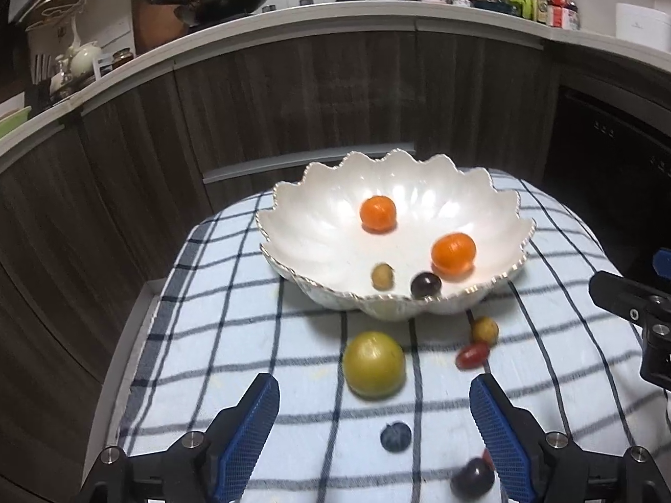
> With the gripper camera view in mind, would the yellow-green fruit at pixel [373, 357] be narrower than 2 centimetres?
no
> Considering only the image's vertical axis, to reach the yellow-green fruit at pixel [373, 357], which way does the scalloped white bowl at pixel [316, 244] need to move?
down
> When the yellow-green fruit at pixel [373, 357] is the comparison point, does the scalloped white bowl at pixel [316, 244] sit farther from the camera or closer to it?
farther
